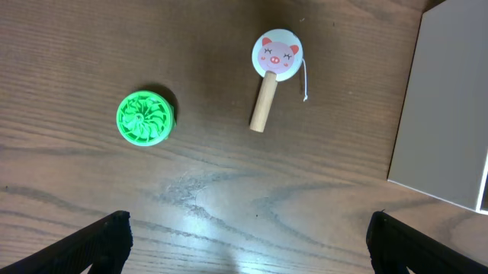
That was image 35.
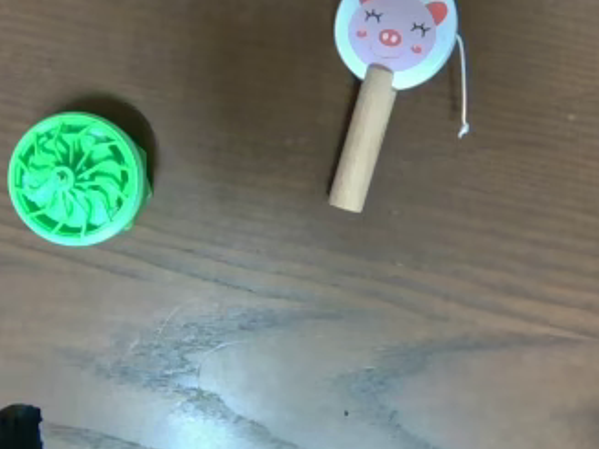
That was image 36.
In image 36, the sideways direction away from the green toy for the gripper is right.
